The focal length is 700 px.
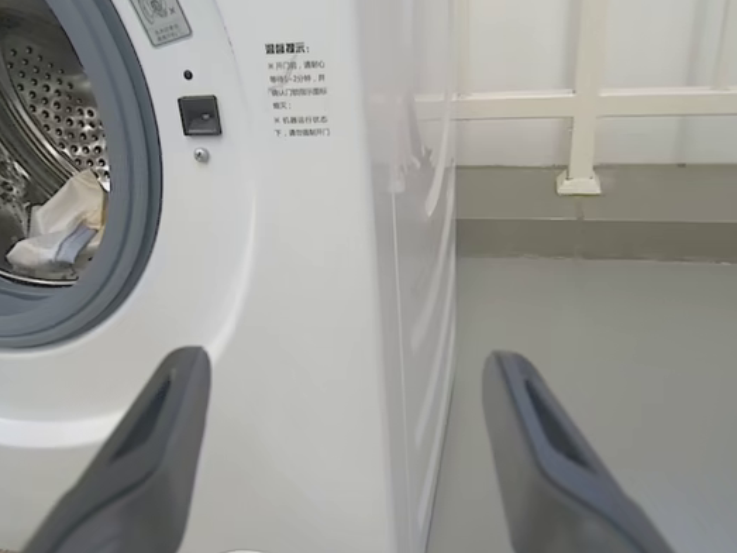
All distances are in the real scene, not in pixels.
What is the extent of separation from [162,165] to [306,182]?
0.093 m

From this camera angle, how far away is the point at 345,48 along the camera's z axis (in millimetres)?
314

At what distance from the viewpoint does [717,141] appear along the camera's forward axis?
1.164 meters

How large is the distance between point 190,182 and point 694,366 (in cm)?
69.8

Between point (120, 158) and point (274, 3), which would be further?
point (120, 158)

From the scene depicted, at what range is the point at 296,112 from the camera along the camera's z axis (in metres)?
0.333

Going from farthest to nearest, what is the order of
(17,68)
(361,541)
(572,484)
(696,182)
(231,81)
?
(696,182) → (17,68) → (361,541) → (231,81) → (572,484)

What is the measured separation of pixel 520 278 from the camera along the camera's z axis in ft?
3.481

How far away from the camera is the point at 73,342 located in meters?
0.470

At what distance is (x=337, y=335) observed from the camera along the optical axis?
396 millimetres

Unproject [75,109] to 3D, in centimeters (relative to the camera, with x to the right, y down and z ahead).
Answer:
(-30.9, -17.6, 70.1)

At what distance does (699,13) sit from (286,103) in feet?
3.030

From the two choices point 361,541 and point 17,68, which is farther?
point 17,68

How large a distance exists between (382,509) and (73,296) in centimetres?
24.7

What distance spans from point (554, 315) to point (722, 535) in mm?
378

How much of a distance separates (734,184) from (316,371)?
38.42 inches

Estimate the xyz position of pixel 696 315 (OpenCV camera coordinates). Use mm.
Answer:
(437, 51, 947)

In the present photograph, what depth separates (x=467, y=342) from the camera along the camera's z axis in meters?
0.931

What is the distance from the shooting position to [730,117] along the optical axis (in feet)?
3.730

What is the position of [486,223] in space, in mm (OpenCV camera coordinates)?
(184, -84, 1092)

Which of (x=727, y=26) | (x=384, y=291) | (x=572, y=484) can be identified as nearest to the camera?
(x=572, y=484)

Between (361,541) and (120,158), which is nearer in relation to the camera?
(120,158)

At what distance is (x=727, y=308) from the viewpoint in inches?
37.52
